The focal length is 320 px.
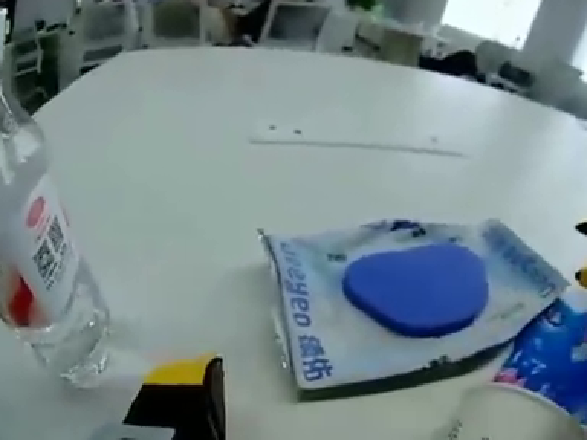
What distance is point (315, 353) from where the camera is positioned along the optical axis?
163mm

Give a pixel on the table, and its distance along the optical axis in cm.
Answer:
(338,136), 39.8 cm

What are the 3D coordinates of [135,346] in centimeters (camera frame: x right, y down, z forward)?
(-10.1, 7.2, 17.0)

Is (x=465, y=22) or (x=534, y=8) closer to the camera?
(x=534, y=8)

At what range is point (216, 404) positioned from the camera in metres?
0.09

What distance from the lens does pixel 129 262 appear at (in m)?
0.22

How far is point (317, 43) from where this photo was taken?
79.52 inches

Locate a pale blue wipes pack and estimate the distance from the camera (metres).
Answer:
[404, 303], 0.189 metres

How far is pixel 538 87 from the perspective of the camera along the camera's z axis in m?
1.59

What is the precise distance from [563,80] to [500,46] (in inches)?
38.78

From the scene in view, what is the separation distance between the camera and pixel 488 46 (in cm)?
217.5

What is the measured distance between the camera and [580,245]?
0.26 meters

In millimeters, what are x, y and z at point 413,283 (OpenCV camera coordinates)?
(79, 43, 202)

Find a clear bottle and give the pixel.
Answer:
(23, 251)

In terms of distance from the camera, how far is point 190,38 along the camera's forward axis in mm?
1844

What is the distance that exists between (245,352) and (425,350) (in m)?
0.10

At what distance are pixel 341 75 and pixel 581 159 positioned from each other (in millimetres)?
589

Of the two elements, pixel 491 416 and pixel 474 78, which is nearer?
pixel 491 416

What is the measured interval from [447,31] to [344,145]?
364.6 centimetres

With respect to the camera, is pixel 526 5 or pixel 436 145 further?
pixel 526 5
